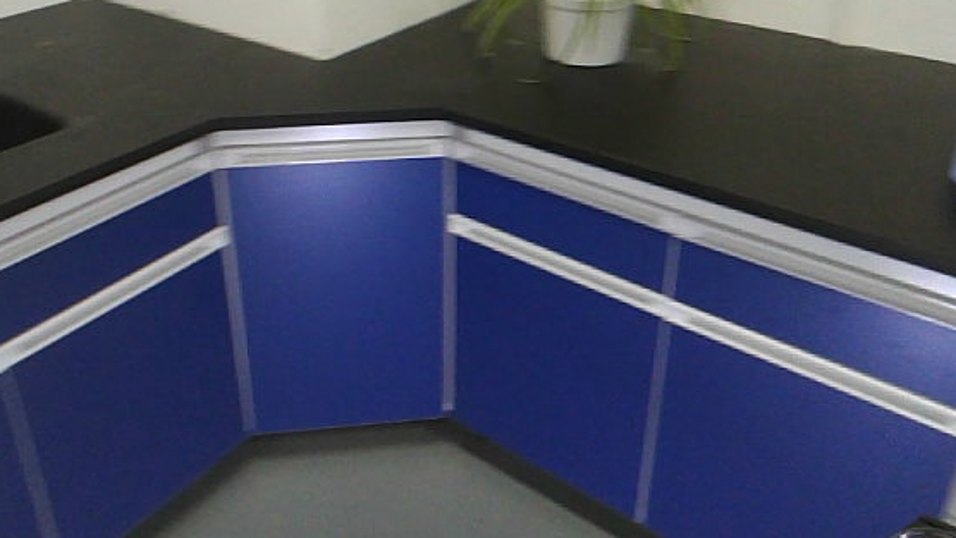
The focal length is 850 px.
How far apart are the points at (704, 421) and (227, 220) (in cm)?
82.7
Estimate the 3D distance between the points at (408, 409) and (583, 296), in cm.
50.0
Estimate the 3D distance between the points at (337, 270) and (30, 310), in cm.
50.5
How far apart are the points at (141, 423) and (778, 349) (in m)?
1.01
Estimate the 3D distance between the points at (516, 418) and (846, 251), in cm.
70.4
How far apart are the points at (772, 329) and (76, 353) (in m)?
1.01
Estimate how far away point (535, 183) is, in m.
1.33
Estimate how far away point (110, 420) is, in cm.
136.1
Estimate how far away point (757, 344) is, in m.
1.20
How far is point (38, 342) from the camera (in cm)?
121.7
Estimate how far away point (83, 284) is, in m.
1.25
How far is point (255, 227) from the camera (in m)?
1.43
